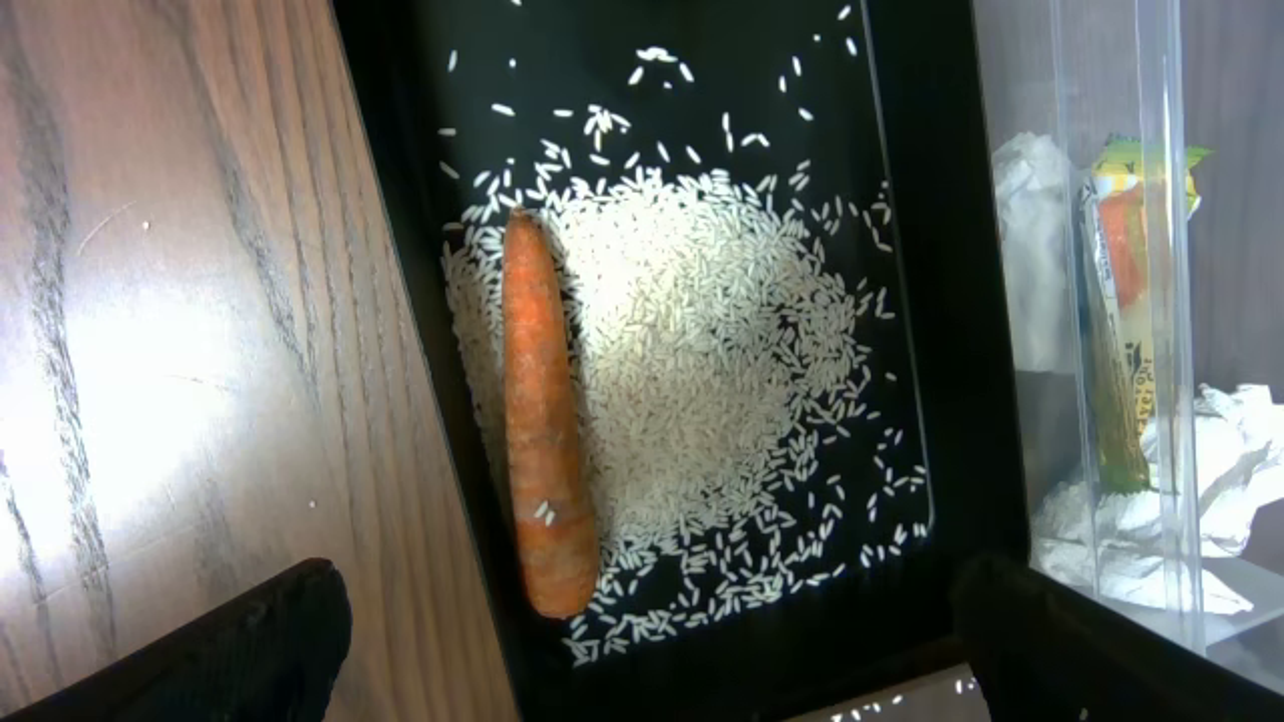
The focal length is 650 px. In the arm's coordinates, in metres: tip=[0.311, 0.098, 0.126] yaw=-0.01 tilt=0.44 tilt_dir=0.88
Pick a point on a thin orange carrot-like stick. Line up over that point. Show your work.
Thin orange carrot-like stick: at (544, 424)
Going straight down, the gripper lands at: (540, 428)
Error right in the picture ≈ 0.001 m
Error up in the picture ≈ 0.001 m
Picture right, in the arm's axes = (cos(yaw), sin(yaw)) = (cos(-0.01), sin(-0.01)) = (1.000, -0.010)
Picture up, in the arm's axes = (-sin(yaw), cos(yaw)) = (0.010, 1.000)
Move = error right * picture right + error up * picture up = 0.001 * (1.000, -0.010) + 0.001 * (0.010, 1.000) = (0.001, 0.001) m
Target = tip + move = (0.311, 0.098) + (0.001, 0.001) = (0.312, 0.099) m
Distance to move = sqrt(0.001^2 + 0.001^2) = 0.001 m
Lined up to begin with (within 0.02 m)? 0.001 < 0.02, so yes
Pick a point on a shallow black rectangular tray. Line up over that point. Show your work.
Shallow black rectangular tray: at (933, 362)
Going straight down, the gripper lands at: (540, 428)
Error right in the picture ≈ 0.154 m
Error up in the picture ≈ 0.016 m
Picture right, in the arm's axes = (cos(yaw), sin(yaw)) = (cos(-0.01), sin(-0.01)) = (1.000, -0.010)
Picture up, in the arm's axes = (-sin(yaw), cos(yaw)) = (0.010, 1.000)
Move = error right * picture right + error up * picture up = 0.154 * (1.000, -0.010) + 0.016 * (0.010, 1.000) = (0.154, 0.014) m
Target = tip + move = (0.311, 0.098) + (0.154, 0.014) = (0.465, 0.112) m
Distance to move = sqrt(0.154^2 + 0.014^2) = 0.155 m
Lined up to begin with (within 0.02 m)? 0.155 >= 0.02, so no
